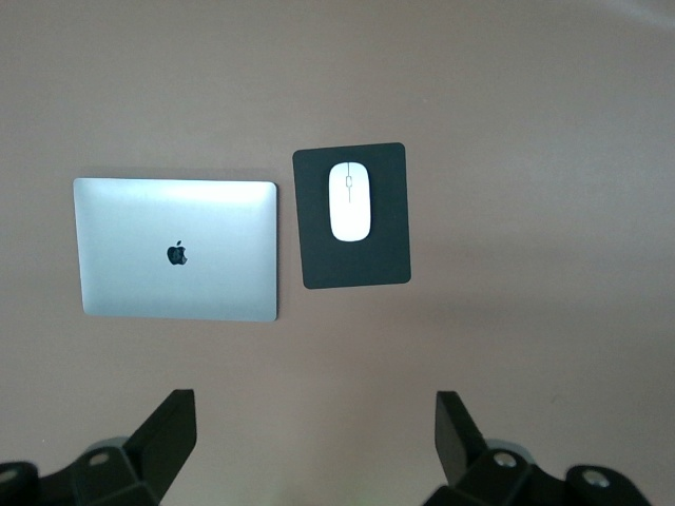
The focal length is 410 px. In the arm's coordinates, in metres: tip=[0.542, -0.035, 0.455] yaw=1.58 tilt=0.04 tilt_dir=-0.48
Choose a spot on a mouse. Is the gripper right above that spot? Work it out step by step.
Mouse: pixel (348, 179)
Going straight down, the gripper lands at: (340, 260)
Gap right in the image ≈ 0.015 m
Gap up in the image ≈ 0.119 m
Image right, in the arm's axes = (cos(yaw), sin(yaw)) = (cos(1.58), sin(1.58)) = (-0.009, 1.000)
Image up, in the arm's axes = (-sin(yaw), cos(yaw)) = (-1.000, -0.009)
Move = gap right × image right + gap up × image up = 0.015 × (-0.009, 1.000) + 0.119 × (-1.000, -0.009) = (-0.119, 0.014) m
Target = tip + move = (0.542, -0.035) + (-0.119, 0.014) = (0.423, -0.021) m
Distance to move = √((-0.119)² + 0.014²) = 0.120 m
Lined up (within 0.02 m)? 0.120 ≥ 0.02, so no
